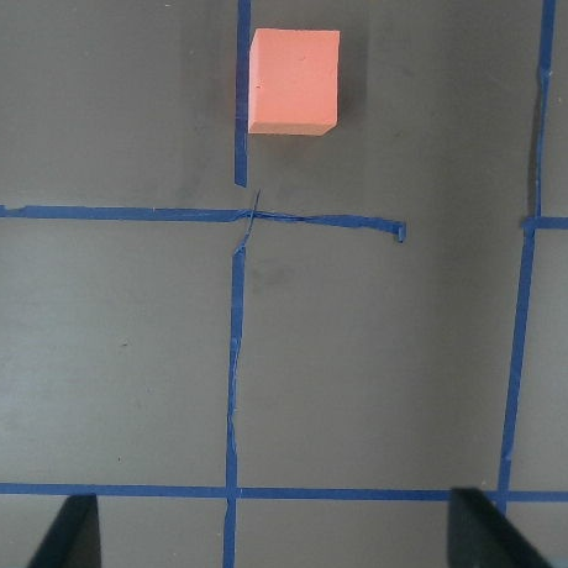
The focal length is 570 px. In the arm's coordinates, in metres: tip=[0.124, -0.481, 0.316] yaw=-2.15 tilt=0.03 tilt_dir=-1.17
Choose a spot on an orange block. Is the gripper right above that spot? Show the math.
Orange block: pixel (292, 62)
Spot straight below the gripper: (239, 336)
Error right in the image ≈ 0.039 m
Error up in the image ≈ 0.199 m
Image right, in the arm's axes = (cos(yaw), sin(yaw)) = (cos(-2.15), sin(-2.15)) = (-0.547, -0.837)
Image up, in the arm's axes = (-sin(yaw), cos(yaw)) = (0.837, -0.547)
Move = error right · image right + error up · image up = 0.039 · (-0.547, -0.837) + 0.199 · (0.837, -0.547) = (0.145, -0.141) m
Goal = tip + move = (0.124, -0.481) + (0.145, -0.141) = (0.269, -0.622) m
Length of the move = √(0.145² + (-0.141)²) = 0.202 m
Lined up (within 0.02 m)? 0.202 ≥ 0.02, so no
